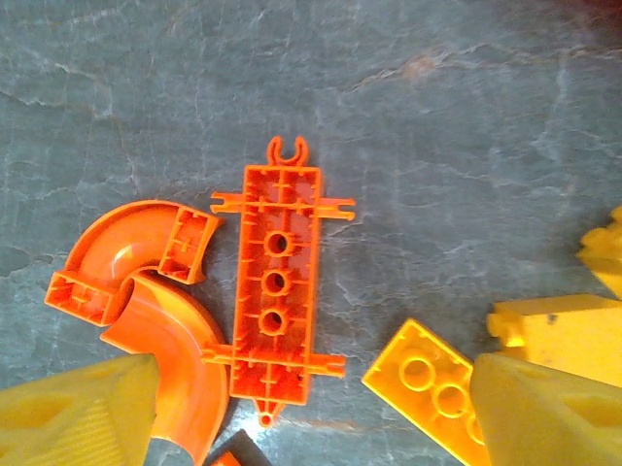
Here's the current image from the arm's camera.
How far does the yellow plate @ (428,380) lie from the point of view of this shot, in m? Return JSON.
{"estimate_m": 0.148}

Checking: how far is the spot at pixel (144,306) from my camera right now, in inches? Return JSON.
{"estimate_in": 6.9}

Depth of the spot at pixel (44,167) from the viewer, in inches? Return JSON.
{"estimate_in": 7.7}

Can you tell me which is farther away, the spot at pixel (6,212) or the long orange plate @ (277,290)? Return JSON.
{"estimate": "spot at pixel (6,212)"}

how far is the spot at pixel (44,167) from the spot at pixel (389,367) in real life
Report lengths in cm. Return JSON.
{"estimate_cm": 19.7}

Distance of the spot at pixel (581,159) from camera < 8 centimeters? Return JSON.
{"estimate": false}

